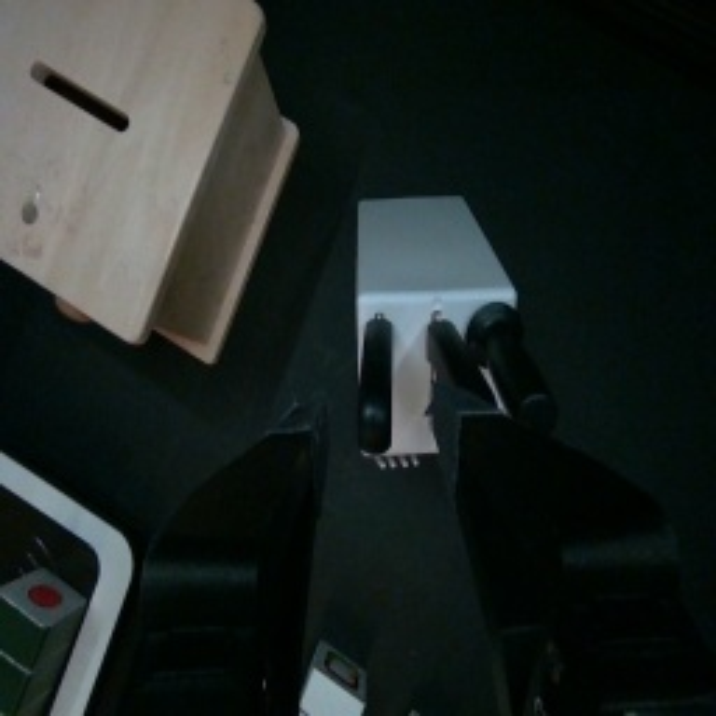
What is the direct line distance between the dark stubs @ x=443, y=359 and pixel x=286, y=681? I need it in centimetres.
The distance is about 10.5 centimetres.
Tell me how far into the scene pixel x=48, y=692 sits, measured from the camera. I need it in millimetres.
Its depth is about 281 millimetres.
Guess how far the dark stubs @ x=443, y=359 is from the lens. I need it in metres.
Close to 0.173 metres.
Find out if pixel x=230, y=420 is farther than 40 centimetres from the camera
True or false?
False
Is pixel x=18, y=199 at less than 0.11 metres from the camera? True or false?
False
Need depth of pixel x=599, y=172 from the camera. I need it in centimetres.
Around 32.8 centimetres.
